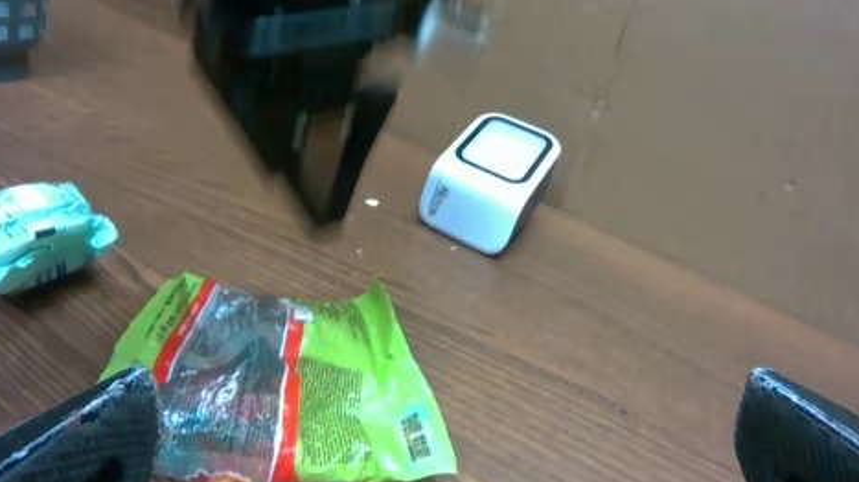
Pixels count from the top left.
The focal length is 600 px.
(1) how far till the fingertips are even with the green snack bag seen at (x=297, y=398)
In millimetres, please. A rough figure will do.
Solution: 147 millimeters
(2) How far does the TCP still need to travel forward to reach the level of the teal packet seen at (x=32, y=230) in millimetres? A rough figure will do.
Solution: 211 millimeters
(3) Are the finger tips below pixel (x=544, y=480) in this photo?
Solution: no
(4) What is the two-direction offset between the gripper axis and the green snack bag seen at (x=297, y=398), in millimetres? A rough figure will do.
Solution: left 73 millimeters / down 145 millimeters
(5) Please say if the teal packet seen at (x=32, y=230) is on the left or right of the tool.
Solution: left
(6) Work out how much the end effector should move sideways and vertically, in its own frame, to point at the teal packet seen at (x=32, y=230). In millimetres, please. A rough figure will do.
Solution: left 228 millimeters / down 88 millimeters
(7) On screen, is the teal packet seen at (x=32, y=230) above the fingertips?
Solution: yes
